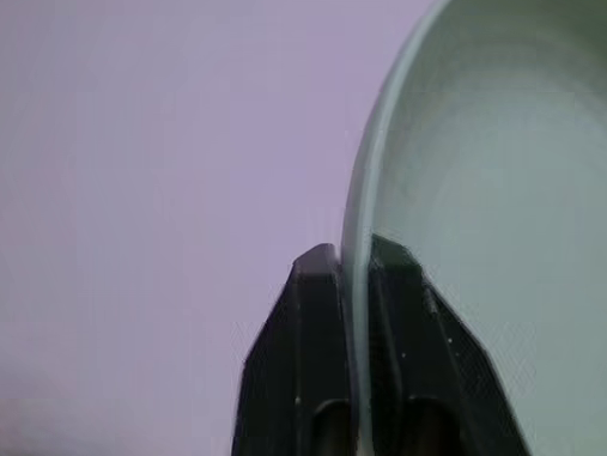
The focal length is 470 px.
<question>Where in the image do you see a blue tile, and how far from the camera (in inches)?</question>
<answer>This photo doesn't show any blue tile.</answer>
